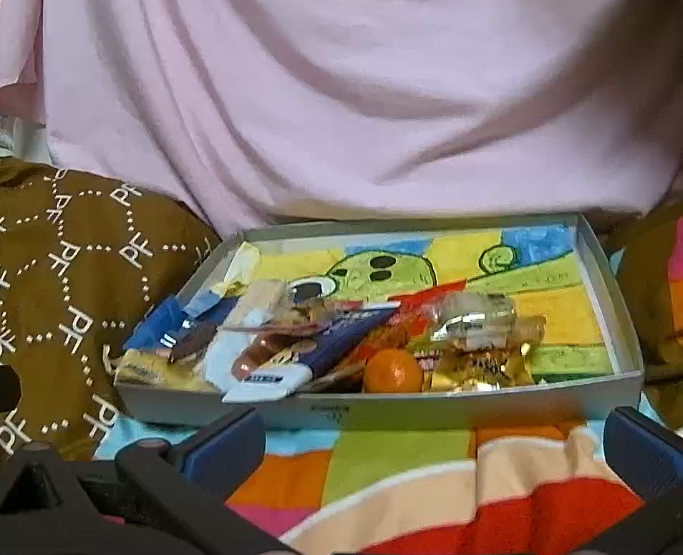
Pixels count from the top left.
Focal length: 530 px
Who's farther from the camera here, the striped blanket at column 502, row 473 or the snack tray at column 563, row 311?
A. the striped blanket
B. the snack tray
B
Assess if the spot at pixel column 161, row 265 is at a larger distance from the camera than the spot at pixel column 440, row 522.
A. No
B. Yes
B
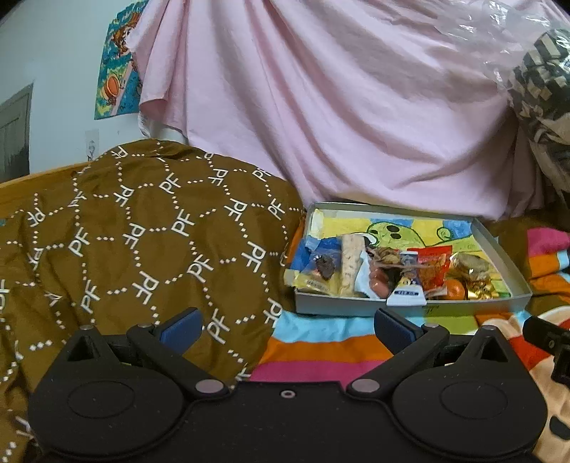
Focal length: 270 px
Who's farther from the camera here, the spot at pixel column 176, row 341 or the striped blanket at column 320, row 342?
A. the striped blanket at column 320, row 342
B. the spot at pixel column 176, row 341
A
Assess if the spot at pixel column 409, row 330 is at a larger distance from the camera than the spot at pixel column 343, row 415.
A. Yes
B. No
A
